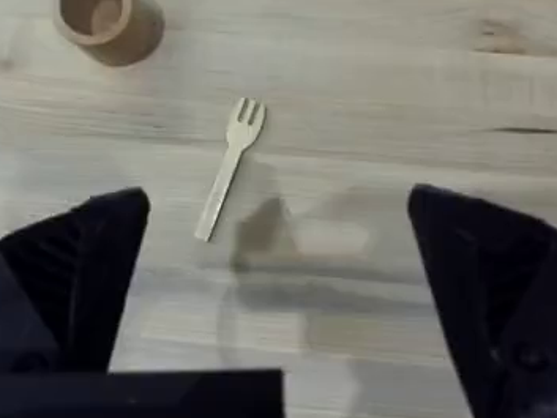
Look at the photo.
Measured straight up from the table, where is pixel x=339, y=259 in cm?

0.0 cm

